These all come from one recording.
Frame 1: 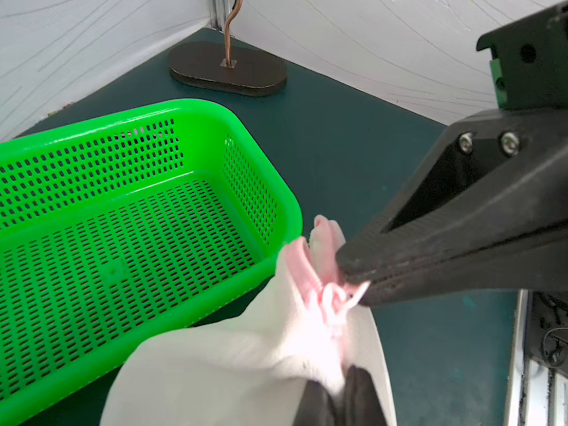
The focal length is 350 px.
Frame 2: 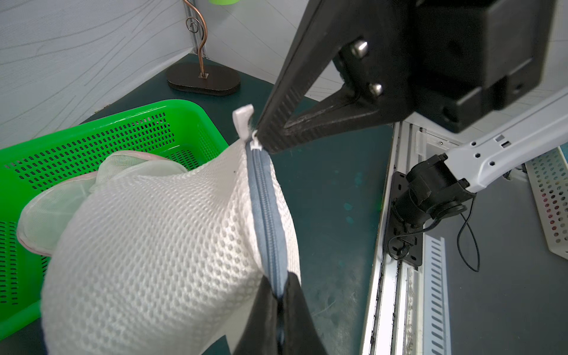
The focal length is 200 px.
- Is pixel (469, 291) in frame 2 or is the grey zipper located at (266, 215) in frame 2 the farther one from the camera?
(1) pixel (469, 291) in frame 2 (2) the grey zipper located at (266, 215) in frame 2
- (1)
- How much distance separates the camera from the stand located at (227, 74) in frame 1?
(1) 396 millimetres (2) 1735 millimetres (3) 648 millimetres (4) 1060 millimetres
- (3)
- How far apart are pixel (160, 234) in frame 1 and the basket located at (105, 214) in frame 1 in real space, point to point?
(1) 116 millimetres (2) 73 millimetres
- (2)
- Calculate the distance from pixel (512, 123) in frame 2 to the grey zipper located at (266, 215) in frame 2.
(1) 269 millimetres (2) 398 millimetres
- (2)
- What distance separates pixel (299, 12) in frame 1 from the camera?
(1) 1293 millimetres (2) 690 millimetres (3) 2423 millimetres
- (2)
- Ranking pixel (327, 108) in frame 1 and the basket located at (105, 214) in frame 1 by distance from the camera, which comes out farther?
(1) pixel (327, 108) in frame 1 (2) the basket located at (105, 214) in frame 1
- (1)
